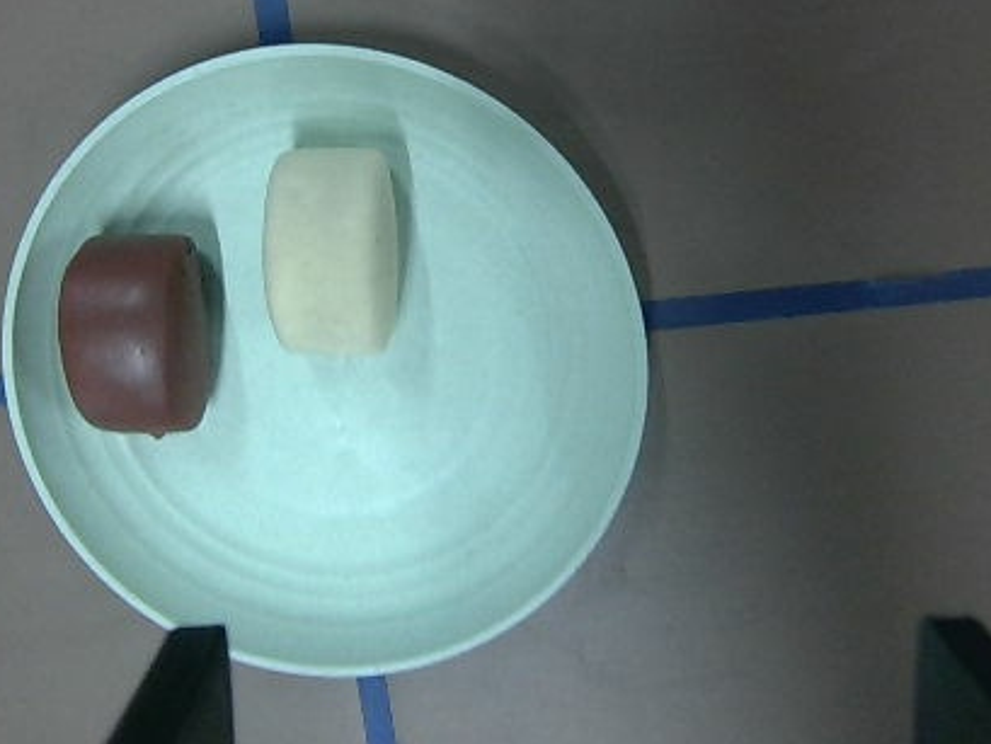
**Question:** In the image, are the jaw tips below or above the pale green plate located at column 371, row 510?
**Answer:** below

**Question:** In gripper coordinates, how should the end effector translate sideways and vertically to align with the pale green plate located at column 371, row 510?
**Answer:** left 4.9 cm, down 5.4 cm

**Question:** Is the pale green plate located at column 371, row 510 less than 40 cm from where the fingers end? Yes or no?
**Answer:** yes

